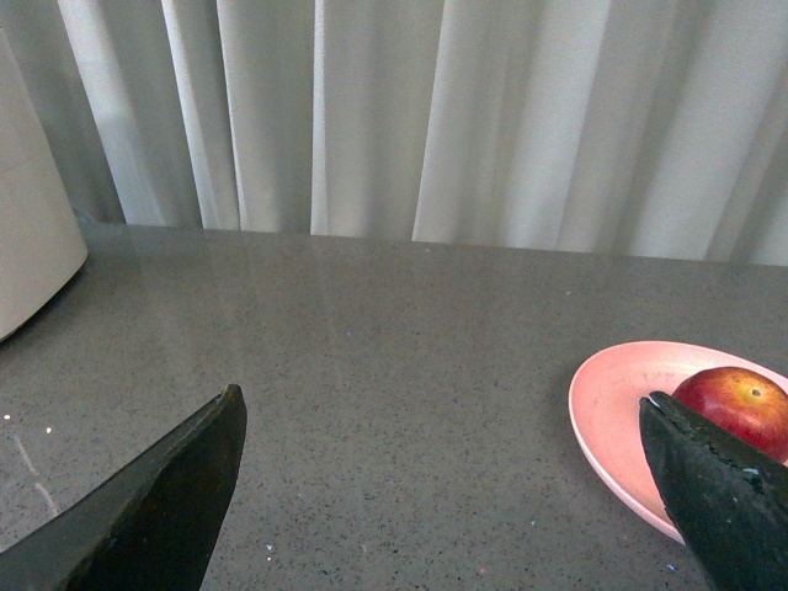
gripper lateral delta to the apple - right by 23.4 centimeters
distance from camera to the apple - 34.4 centimeters
